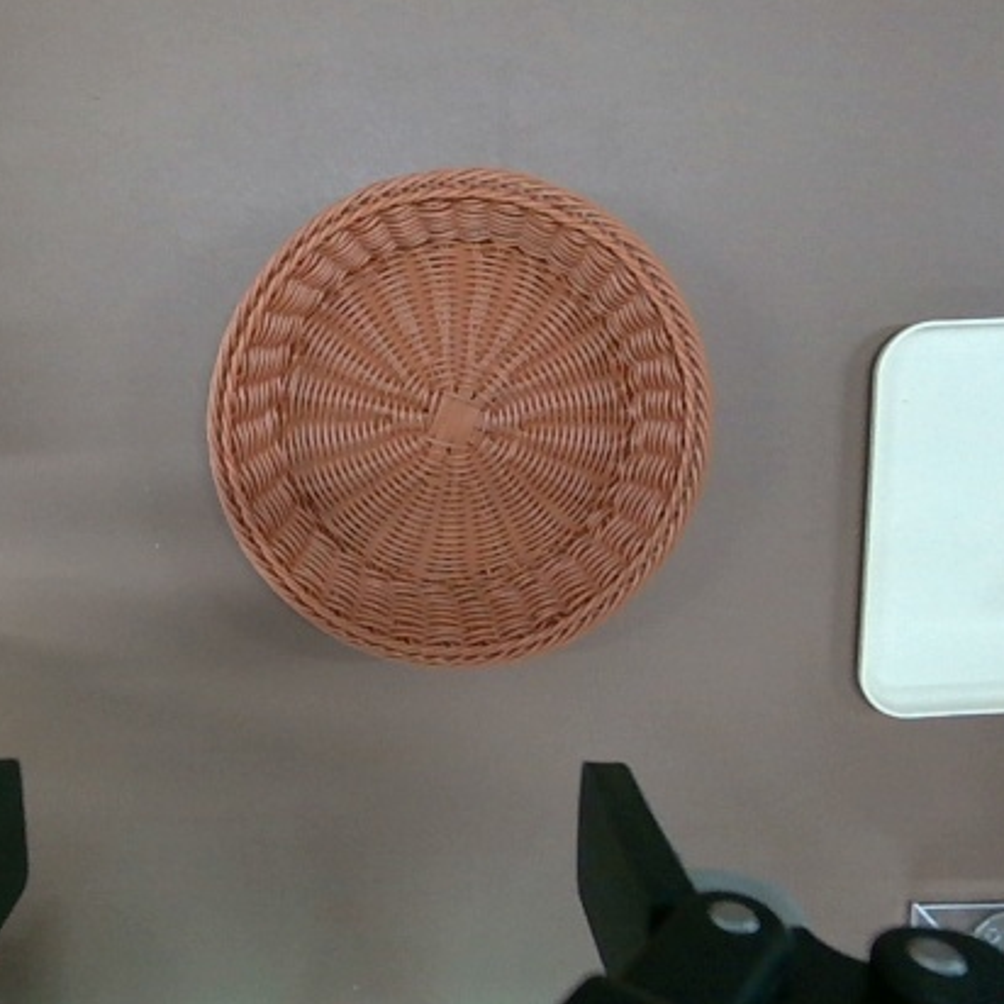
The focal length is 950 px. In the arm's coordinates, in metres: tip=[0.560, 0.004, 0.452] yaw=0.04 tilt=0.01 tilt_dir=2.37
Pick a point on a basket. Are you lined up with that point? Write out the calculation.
Basket: at (461, 381)
Where the gripper would land: (363, 448)
Offset right in the image ≈ 0.062 m
Offset up in the image ≈ 0.042 m
Image right, in the arm's axes = (cos(yaw), sin(yaw)) = (cos(0.04), sin(0.04)) = (0.999, 0.040)
Image up, in the arm's axes = (-sin(yaw), cos(yaw)) = (-0.040, 0.999)
Move = offset right · image right + offset up · image up = 0.062 · (0.999, 0.040) + 0.042 · (-0.040, 0.999) = (0.060, 0.044) m
Goal = tip + move = (0.560, 0.004) + (0.060, 0.044) = (0.620, 0.048) m
Distance to move = √(0.060² + 0.044²) = 0.074 m
Lined up (within 0.02 m)? 0.074 ≥ 0.02, so no
